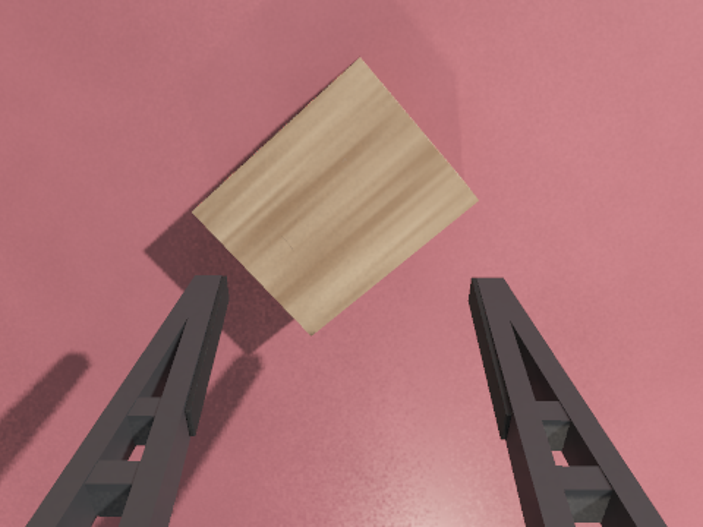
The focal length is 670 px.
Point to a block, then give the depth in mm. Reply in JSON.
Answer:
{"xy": [336, 199], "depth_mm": 116}

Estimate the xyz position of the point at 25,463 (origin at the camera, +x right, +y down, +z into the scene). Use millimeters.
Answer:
(-77, 47, 156)

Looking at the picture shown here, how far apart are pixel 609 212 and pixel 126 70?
9.9 cm

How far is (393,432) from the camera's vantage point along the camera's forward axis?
151 mm

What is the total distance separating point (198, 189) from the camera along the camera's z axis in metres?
0.135

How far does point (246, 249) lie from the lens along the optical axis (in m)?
0.119

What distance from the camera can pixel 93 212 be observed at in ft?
0.448

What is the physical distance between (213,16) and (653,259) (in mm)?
100

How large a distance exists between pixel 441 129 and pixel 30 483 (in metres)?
0.126

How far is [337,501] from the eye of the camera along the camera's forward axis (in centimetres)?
15.7

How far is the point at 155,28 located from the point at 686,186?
108mm

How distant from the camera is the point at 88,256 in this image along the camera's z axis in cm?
14.0

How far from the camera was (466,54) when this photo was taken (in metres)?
0.126

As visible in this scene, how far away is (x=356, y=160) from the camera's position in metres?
0.114

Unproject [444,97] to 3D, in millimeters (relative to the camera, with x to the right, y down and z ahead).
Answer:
(18, -32, 128)
